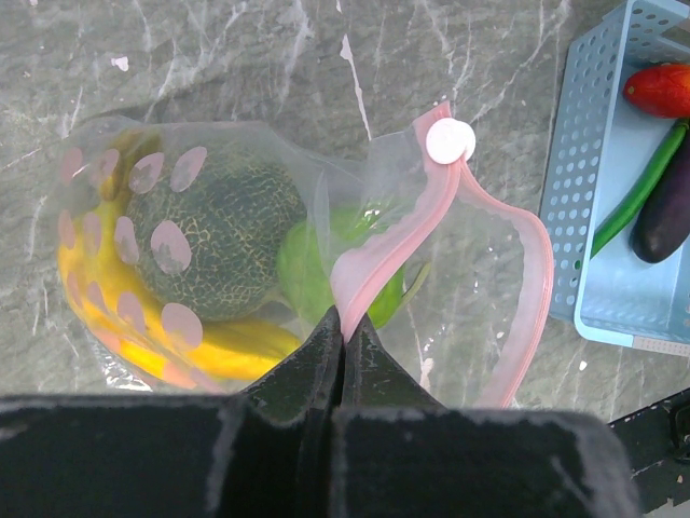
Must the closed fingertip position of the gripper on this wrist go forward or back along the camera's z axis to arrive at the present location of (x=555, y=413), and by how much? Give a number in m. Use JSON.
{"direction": "back", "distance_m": 0.116}

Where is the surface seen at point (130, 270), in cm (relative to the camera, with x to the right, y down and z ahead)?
(-12.9, 0.7, 28.8)

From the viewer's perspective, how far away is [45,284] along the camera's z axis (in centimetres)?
35.5

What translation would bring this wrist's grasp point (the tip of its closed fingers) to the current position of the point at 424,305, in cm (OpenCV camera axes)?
(7.1, 2.5, 27.7)

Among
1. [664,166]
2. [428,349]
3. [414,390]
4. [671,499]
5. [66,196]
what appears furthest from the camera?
[671,499]

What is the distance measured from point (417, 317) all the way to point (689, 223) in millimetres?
290

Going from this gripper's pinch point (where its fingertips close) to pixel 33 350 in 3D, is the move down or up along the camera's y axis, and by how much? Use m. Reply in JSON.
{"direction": "down", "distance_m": 0.049}

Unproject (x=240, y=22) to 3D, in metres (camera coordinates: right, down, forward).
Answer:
(-0.084, -0.191, 0.380)

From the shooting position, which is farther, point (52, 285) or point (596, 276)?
point (596, 276)

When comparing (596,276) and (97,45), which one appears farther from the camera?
(596,276)

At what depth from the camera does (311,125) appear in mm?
396

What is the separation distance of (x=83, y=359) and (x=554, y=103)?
0.48 m

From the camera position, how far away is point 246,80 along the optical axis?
38.3 centimetres

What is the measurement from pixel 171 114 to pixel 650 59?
0.46 meters

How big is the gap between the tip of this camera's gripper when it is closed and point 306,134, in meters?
0.28

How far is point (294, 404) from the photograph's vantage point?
0.250 feet

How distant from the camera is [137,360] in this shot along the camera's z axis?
1.086ft

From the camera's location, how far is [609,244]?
468 mm

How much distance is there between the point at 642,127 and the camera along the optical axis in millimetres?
472

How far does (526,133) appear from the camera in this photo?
44.5cm

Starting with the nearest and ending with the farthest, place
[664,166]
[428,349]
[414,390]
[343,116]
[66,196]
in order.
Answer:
1. [414,390]
2. [66,196]
3. [343,116]
4. [428,349]
5. [664,166]

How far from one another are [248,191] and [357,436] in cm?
24.2

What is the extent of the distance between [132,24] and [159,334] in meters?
0.24

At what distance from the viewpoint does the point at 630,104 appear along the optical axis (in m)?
0.47

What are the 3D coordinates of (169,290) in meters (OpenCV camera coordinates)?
(-0.102, 0.019, 0.278)

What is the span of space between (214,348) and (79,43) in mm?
255
